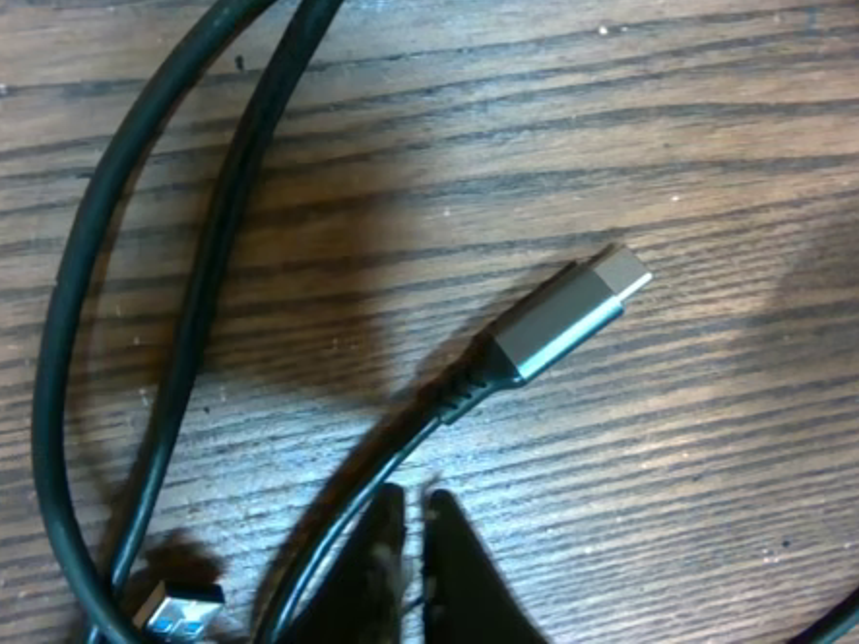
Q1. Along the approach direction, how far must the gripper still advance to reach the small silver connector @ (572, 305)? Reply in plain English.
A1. In the pointing direction, the distance still to close between the jaws and the small silver connector @ (572, 305) is 2.4 cm.

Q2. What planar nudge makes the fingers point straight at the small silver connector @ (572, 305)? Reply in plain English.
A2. The alignment correction needed for the small silver connector @ (572, 305) in the gripper's frame is 2.6 cm to the right and 2.4 cm up.

